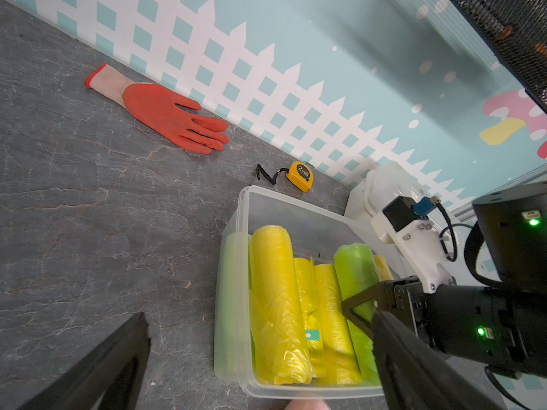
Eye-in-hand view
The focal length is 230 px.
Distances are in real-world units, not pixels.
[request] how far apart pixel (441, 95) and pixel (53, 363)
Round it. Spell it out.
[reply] twenty-eight inches
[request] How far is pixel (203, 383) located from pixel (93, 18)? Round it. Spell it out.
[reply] twenty-two inches
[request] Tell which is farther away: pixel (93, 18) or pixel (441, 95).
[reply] pixel (441, 95)
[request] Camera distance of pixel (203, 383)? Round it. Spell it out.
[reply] nine inches
